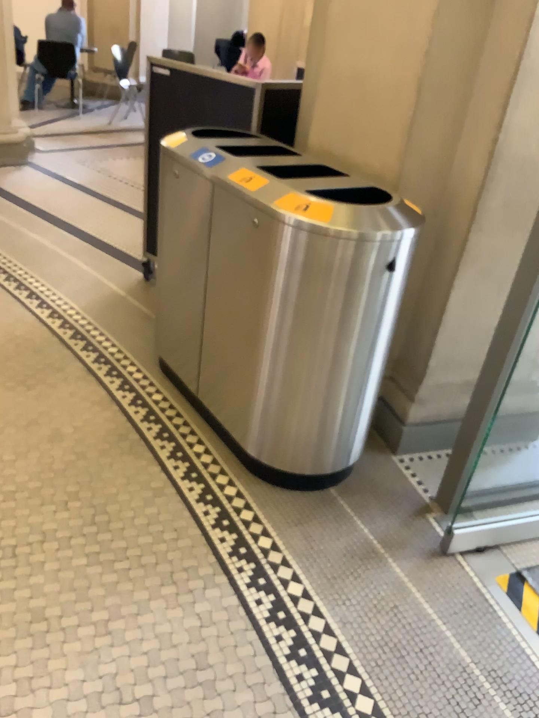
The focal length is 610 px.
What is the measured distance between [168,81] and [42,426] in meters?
1.71

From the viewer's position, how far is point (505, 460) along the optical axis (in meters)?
2.47

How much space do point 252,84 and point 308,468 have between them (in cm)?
168

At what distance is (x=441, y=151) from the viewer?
2096 millimetres

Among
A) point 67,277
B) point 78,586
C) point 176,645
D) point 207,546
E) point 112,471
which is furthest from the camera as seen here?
point 67,277

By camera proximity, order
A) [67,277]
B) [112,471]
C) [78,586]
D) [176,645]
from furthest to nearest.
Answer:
[67,277] > [112,471] > [78,586] > [176,645]

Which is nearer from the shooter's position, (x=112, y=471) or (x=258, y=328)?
(x=258, y=328)

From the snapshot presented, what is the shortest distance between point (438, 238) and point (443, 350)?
428mm

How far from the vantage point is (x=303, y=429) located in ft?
6.63

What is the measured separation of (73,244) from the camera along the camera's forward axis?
12.7 ft

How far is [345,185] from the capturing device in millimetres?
2037

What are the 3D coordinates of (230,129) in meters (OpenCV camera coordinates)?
(-0.18, -1.04, 2.75)

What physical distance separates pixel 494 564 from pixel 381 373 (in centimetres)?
86

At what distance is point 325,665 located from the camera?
161 cm

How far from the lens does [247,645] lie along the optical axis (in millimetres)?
1630

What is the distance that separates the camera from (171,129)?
2.95 m

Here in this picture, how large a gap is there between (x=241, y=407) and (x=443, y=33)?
1.38 metres

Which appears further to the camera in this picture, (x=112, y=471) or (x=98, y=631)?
(x=112, y=471)

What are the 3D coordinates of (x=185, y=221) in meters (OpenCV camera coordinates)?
(-0.31, -0.49, 2.20)

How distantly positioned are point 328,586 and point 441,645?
0.35 metres

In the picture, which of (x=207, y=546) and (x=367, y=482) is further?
(x=367, y=482)

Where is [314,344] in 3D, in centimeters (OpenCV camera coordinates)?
(13, -4, 185)

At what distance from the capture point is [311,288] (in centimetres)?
178
